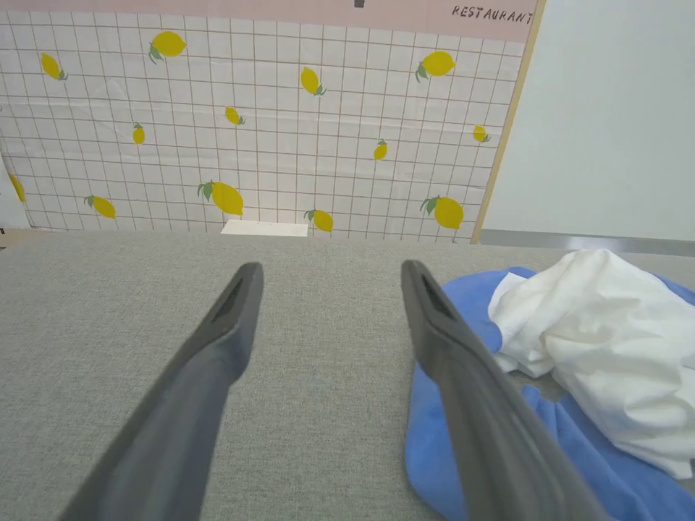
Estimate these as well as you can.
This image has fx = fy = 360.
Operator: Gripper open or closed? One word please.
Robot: Open
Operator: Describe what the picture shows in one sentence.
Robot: Two gripper fingers reach over a grey textured surface with crumpled blue and white cloth on the right, and a lemon-print grid backdrop stands behind next to a plain pale panel.
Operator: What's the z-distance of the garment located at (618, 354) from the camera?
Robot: 207 mm.
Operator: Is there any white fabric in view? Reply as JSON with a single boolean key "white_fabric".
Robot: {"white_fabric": true}
